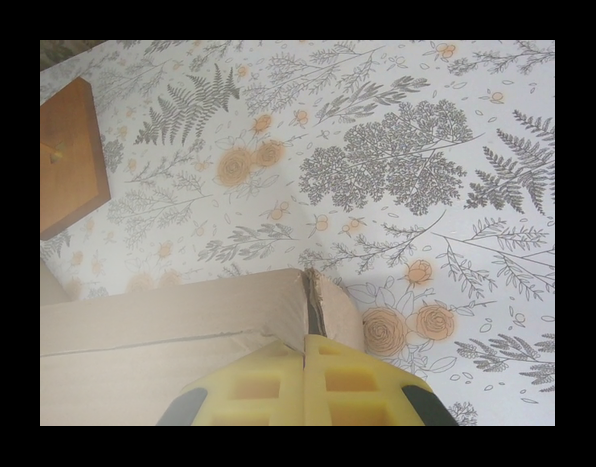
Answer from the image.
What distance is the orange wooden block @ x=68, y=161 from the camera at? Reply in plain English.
Measured from the camera, the orange wooden block @ x=68, y=161 is 41.4 cm away.

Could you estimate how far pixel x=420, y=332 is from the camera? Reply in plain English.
The camera is separated from pixel x=420, y=332 by 24.0 cm.

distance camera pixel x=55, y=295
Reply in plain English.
By my estimate, pixel x=55, y=295 is 36.7 cm from the camera.

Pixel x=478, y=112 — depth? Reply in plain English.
The camera is separated from pixel x=478, y=112 by 26.3 cm.

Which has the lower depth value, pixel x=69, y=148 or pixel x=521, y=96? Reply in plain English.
Of pixel x=521, y=96 and pixel x=69, y=148, the one nearer the lens is pixel x=521, y=96.

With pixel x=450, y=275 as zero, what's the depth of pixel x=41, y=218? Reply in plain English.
The camera's distance to pixel x=41, y=218 is greater than its distance to pixel x=450, y=275 by 16.3 cm.

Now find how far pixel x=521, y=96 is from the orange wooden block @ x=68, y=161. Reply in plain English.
The distance of the orange wooden block @ x=68, y=161 from pixel x=521, y=96 is about 51.5 cm.

